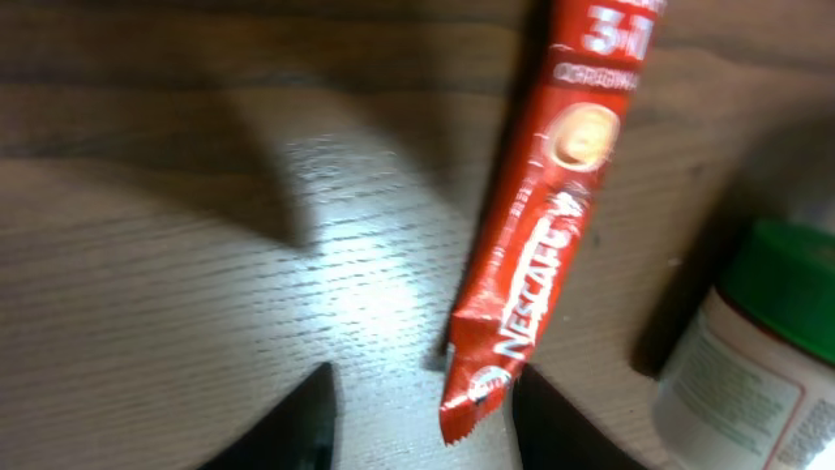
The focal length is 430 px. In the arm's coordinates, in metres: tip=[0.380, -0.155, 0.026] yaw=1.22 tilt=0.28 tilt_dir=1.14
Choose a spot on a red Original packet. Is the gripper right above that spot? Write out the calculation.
Red Original packet: at (566, 135)
Where the gripper would land: (384, 294)
Offset right in the image ≈ 0.042 m
Offset up in the image ≈ 0.048 m
Image right, in the arm's axes = (cos(yaw), sin(yaw)) = (cos(1.22), sin(1.22)) = (0.344, 0.939)
Image up, in the arm's axes = (-sin(yaw), cos(yaw)) = (-0.939, 0.344)
Move = offset right × image right + offset up × image up = 0.042 × (0.344, 0.939) + 0.048 × (-0.939, 0.344) = (-0.031, 0.056) m
New position = tip + move = (0.380, -0.155) + (-0.031, 0.056) = (0.349, -0.099) m
Distance to move = √((-0.031)² + 0.056²) = 0.064 m
Lined up (within 0.02 m)? 0.064 ≥ 0.02, so no
